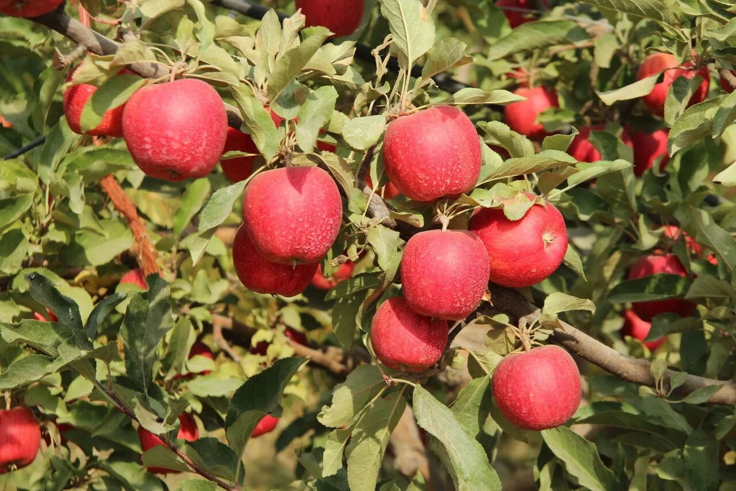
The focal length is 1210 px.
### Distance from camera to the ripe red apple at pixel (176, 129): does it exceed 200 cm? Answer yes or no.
no

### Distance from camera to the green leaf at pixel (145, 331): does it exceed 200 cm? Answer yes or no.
no

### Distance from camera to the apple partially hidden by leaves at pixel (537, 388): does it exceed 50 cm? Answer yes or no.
yes

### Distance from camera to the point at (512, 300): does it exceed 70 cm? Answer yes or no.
yes

